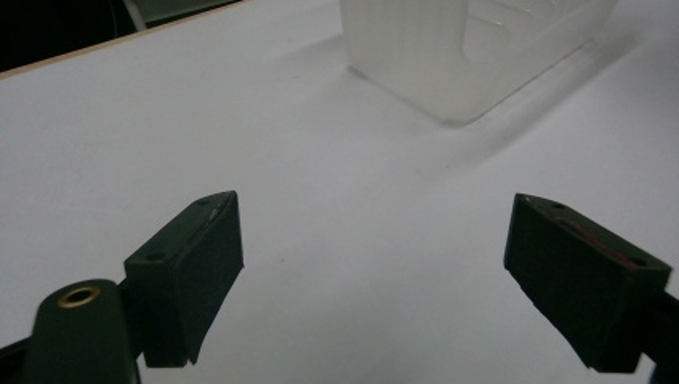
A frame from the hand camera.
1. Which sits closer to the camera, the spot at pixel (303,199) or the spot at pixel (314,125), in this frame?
That's the spot at pixel (303,199).
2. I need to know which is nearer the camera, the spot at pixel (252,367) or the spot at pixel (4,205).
The spot at pixel (252,367) is nearer.
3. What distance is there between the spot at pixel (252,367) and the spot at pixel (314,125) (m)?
Around 0.163 m, point to point.
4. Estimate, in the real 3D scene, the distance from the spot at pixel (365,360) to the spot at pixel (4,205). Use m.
~0.239 m
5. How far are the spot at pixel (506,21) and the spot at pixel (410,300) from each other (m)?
Somewhere around 0.192 m.
